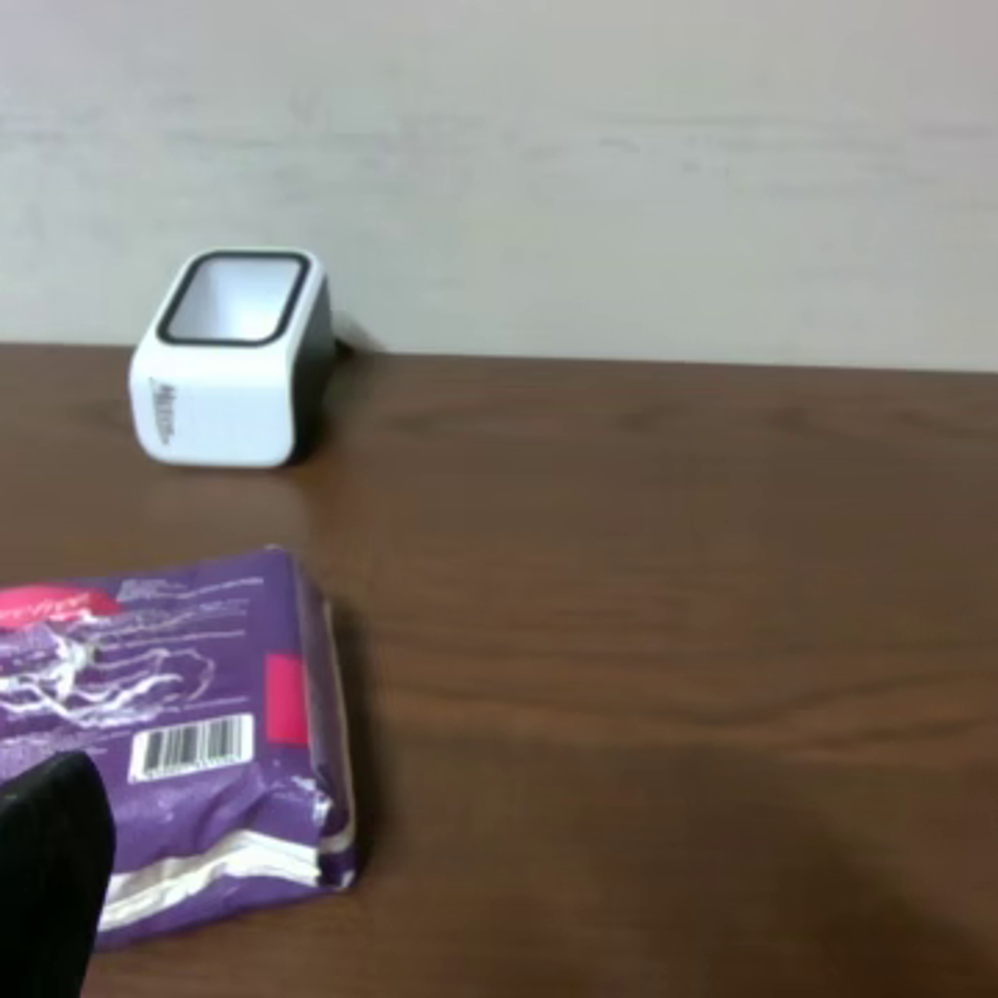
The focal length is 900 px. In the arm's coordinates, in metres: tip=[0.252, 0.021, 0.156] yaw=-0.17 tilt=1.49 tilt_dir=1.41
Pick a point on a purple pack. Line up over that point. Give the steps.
Purple pack: at (159, 669)
Spot straight below the gripper: below the picture
Gap right in the picture ≈ -0.117 m
Gap up in the picture ≈ 0.141 m
Picture right, in the arm's axes = (cos(yaw), sin(yaw)) = (cos(-0.17), sin(-0.17)) = (0.986, -0.169)
Picture up, in the arm's axes = (-sin(yaw), cos(yaw)) = (0.169, 0.986)
Move = gap right × picture right + gap up × picture up = -0.117 × (0.986, -0.169) + 0.141 × (0.169, 0.986) = (-0.092, 0.159) m
Target = tip + move = (0.252, 0.021) + (-0.092, 0.159) = (0.160, 0.180) m
Length of the move = √((-0.092)² + 0.159²) = 0.184 m
Lined up already (within 0.02 m)? 0.184 ≥ 0.02, so no
